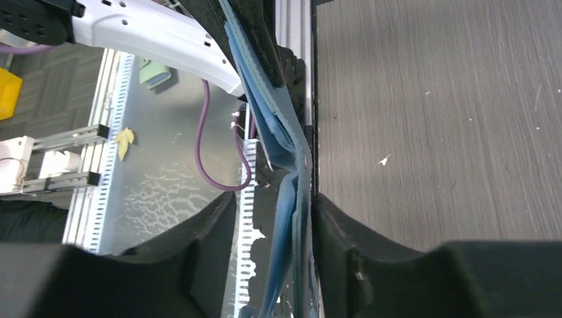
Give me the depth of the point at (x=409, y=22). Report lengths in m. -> 0.464
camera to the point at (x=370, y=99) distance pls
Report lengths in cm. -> 45.6
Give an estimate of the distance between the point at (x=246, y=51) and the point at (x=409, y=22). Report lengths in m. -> 0.454
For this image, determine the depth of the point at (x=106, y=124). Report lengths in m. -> 0.695
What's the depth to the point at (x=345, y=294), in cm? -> 6.7
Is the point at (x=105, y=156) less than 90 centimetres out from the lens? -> Yes.
